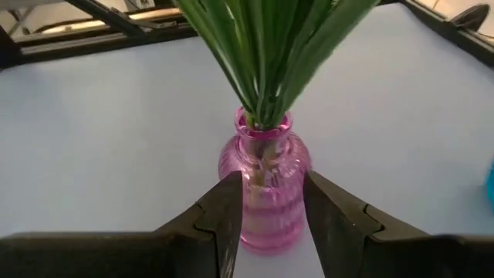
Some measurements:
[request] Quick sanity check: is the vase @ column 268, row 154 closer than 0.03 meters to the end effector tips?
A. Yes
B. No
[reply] A
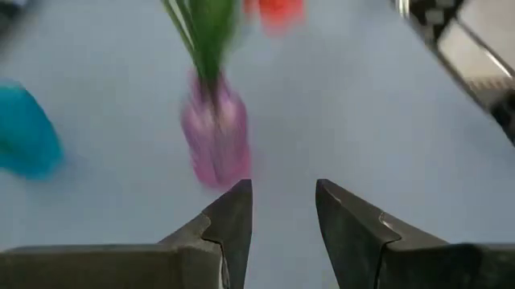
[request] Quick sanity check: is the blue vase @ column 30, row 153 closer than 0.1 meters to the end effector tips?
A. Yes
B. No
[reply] B
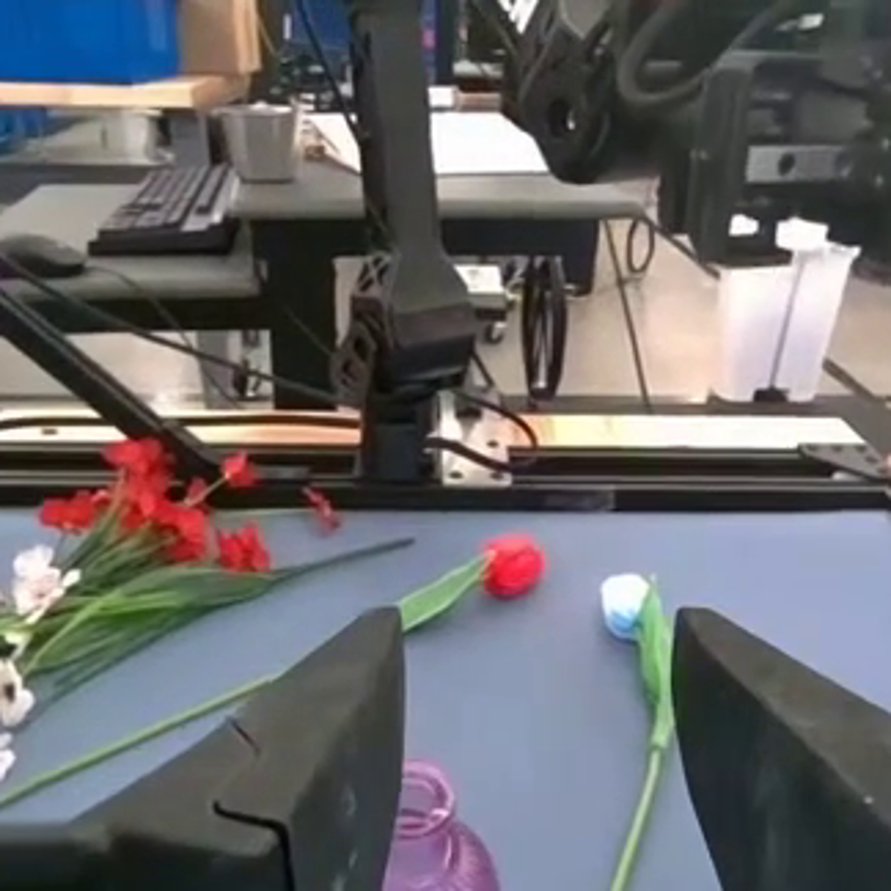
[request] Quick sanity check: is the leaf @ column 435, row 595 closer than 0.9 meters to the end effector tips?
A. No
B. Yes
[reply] B
